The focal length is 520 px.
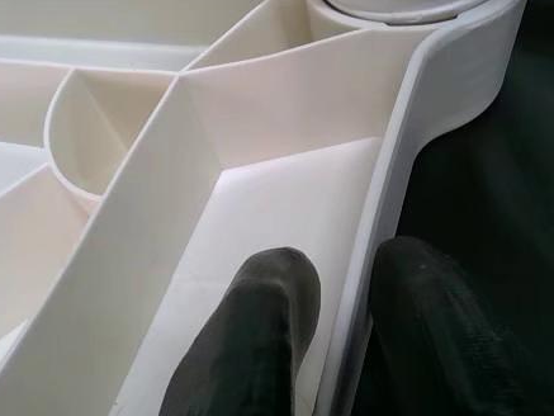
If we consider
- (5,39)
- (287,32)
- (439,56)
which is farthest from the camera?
(5,39)

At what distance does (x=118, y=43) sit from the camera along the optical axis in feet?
0.726

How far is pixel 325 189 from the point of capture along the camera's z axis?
5.90 inches

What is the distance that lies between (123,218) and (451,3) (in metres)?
0.093

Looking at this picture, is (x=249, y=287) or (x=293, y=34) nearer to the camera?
(x=249, y=287)

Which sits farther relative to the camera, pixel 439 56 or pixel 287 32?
pixel 287 32

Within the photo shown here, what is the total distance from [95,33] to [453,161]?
159 millimetres

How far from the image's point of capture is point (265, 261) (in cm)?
8.4

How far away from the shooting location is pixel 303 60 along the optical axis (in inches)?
5.39

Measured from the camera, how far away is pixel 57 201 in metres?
0.142

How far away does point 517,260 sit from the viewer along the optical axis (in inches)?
4.78

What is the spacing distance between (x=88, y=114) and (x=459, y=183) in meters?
0.110

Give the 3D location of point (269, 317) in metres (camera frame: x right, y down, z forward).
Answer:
(-0.001, 0.015, 0.069)

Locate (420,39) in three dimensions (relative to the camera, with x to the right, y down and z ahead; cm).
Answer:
(3.4, -3.9, 12.1)

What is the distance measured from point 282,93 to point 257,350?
95 millimetres

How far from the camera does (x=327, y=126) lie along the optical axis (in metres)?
0.151

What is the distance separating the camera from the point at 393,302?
0.078 m

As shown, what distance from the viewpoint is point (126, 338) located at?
126 millimetres

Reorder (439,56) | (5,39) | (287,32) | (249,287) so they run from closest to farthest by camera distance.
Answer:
(249,287), (439,56), (287,32), (5,39)

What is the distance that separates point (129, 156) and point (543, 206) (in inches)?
4.14

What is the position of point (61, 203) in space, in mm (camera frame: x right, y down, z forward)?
(-59, -1, 143)

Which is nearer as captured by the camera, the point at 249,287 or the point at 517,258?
the point at 249,287
